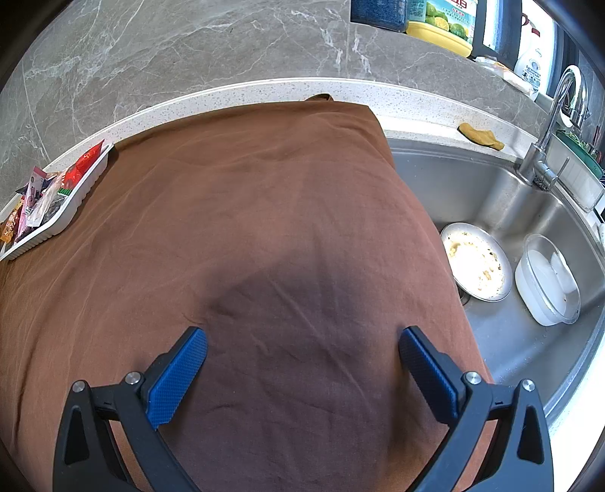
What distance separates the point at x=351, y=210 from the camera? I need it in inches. 7.3 in
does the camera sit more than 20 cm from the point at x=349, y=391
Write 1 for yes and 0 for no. 0
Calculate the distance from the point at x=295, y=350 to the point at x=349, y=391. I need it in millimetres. 38 mm
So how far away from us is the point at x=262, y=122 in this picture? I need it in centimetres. 27.2 cm
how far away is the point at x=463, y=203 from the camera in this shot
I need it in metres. 0.421 m
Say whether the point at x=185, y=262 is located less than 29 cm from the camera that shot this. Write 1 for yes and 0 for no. 1
